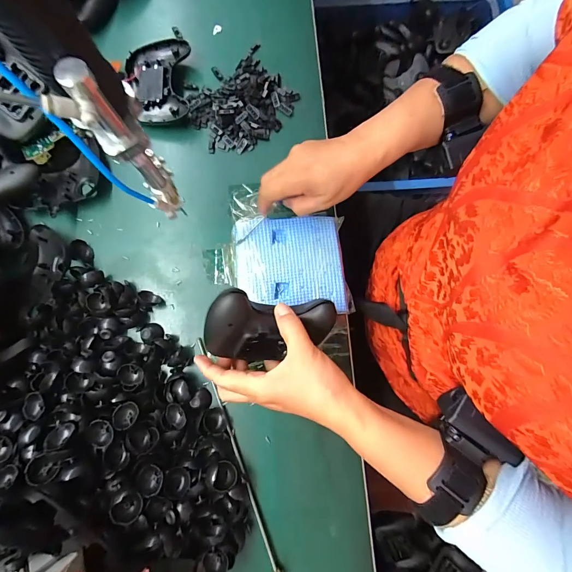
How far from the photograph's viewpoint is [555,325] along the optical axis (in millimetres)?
182

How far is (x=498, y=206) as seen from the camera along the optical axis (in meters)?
0.217

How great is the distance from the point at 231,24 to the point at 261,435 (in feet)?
1.856

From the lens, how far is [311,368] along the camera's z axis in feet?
0.883

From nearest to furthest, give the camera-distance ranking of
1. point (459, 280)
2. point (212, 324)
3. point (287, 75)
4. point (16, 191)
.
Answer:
point (459, 280), point (212, 324), point (16, 191), point (287, 75)

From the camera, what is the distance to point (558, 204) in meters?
0.191

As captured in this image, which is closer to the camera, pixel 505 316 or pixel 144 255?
pixel 505 316

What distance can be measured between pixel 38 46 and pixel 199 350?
11.72 inches

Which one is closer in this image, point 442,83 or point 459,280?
point 459,280

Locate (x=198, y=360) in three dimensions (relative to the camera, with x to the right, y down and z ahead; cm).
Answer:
(-8.6, 7.3, 31.3)

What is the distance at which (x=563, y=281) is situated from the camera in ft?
0.600

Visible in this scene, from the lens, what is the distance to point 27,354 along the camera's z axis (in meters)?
0.353

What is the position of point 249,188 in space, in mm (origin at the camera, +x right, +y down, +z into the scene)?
(-48, -128, 419)

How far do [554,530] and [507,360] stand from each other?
13.6cm

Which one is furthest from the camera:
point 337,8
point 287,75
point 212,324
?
point 337,8

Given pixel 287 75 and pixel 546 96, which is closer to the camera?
pixel 546 96

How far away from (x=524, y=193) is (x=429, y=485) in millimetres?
224

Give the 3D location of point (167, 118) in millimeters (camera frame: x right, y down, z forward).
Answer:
(-159, -225, 428)

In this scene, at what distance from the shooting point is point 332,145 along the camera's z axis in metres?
0.331

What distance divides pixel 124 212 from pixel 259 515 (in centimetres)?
39.9

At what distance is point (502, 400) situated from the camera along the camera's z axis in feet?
0.678

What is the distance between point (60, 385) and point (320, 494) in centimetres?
31.0

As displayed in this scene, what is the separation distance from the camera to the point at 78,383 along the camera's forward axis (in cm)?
34.9
